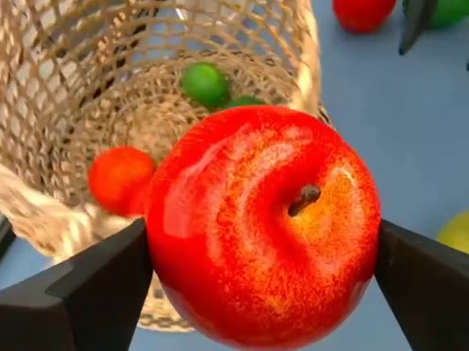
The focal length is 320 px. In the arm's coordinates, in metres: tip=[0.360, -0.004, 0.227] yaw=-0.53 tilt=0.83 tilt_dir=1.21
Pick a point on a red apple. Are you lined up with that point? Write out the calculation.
Red apple: at (264, 224)
Where the gripper would land if lowered vertically: (266, 233)
Offset right in the image ≈ 0.002 m
Offset up in the image ≈ -0.006 m (measured in the arm's xy plane; from this camera angle, the point appears above the landing spot)
Image right, in the arm's axes = (cos(yaw), sin(yaw)) = (cos(-0.53), sin(-0.53)) = (0.863, -0.506)
Image up, in the arm's axes = (-sin(yaw), cos(yaw)) = (0.506, 0.863)
Move = offset right × image right + offset up × image up = 0.002 × (0.863, -0.506) + (-0.006) × (0.506, 0.863) = (-0.001, -0.006) m
Goal = tip + move = (0.360, -0.004) + (-0.001, -0.006) = (0.359, -0.010) m
Distance to move = √((-0.001)² + (-0.006)²) = 0.006 m
Lined up (within 0.02 m)? 0.006 < 0.02, so yes
